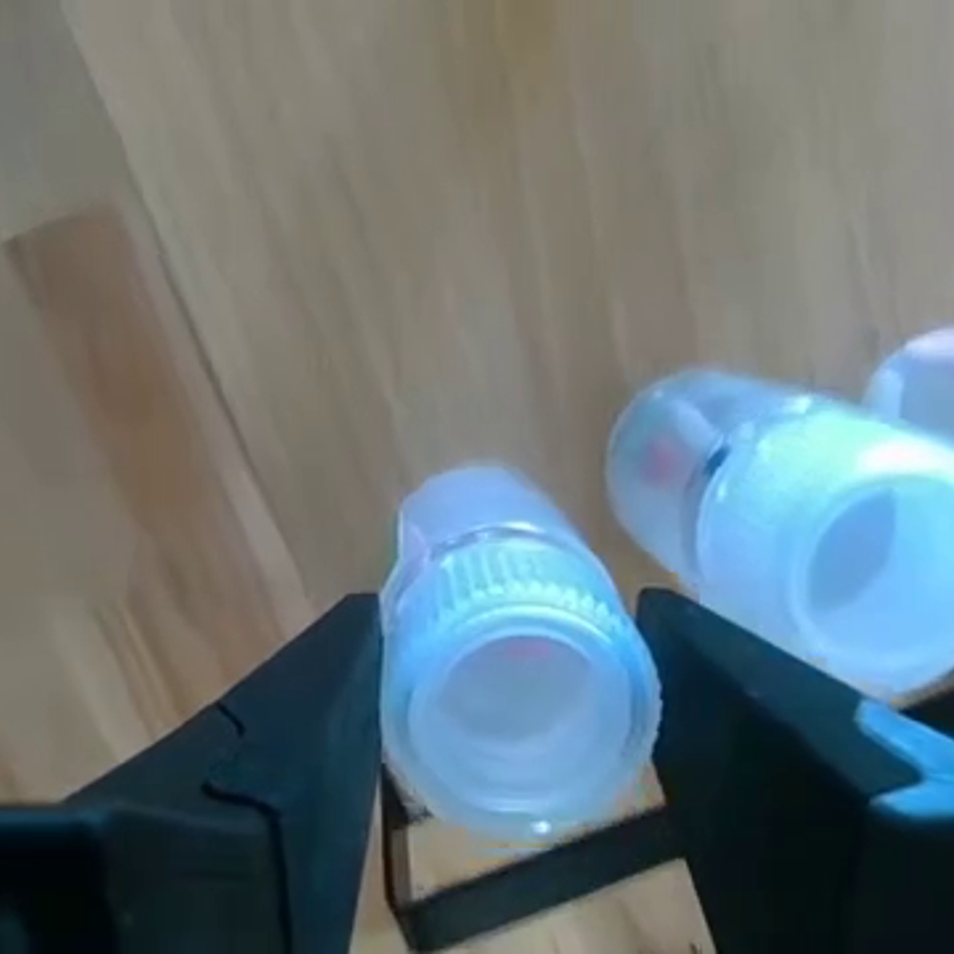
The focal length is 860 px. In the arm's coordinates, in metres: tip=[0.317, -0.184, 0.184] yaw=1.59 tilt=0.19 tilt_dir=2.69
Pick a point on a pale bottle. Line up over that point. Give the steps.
Pale bottle: at (518, 695)
Going straight down, the gripper lands at: (523, 622)
Error right in the image ≈ -0.003 m
Error up in the image ≈ -0.003 m
Image right, in the arm's axes = (cos(yaw), sin(yaw)) = (cos(1.59), sin(1.59)) = (-0.019, 1.000)
Image up, in the arm's axes = (-sin(yaw), cos(yaw)) = (-1.000, -0.019)
Move = error right × image right + error up × image up = -0.003 × (-0.019, 1.000) + (-0.003) × (-1.000, -0.019) = (0.003, -0.003) m
Target = tip + move = (0.317, -0.184) + (0.003, -0.003) = (0.320, -0.187) m
Distance to move = √(0.003² + (-0.003)²) = 0.004 m
Lined up to begin with (within 0.02 m)? 0.004 < 0.02, so yes
